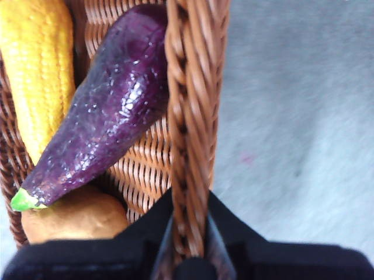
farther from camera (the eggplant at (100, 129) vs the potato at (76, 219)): The potato
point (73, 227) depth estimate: 0.170 m
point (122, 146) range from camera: 0.135 m
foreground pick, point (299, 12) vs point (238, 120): Point (299, 12)
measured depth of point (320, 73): 0.175 m
